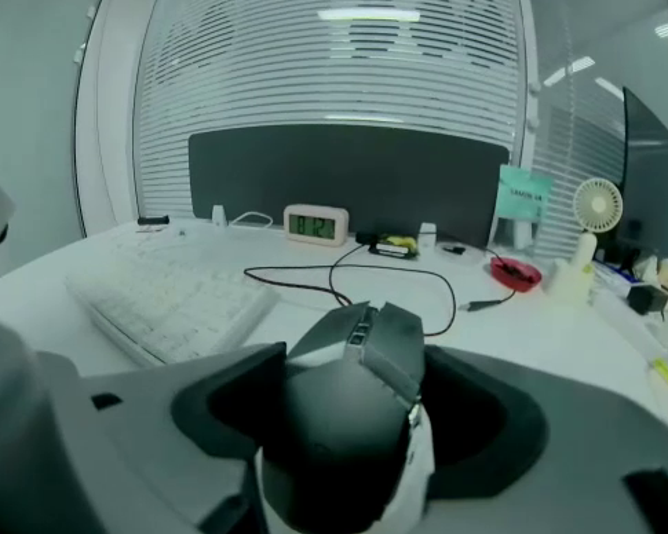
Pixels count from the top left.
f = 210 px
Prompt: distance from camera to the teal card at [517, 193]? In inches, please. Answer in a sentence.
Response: The depth of the teal card at [517, 193] is 13.4 in.

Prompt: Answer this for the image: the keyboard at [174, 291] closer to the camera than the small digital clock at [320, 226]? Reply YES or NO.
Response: YES

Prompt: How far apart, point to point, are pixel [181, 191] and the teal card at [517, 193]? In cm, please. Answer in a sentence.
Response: The distance from pixel [181, 191] to the teal card at [517, 193] is 95.3 cm.

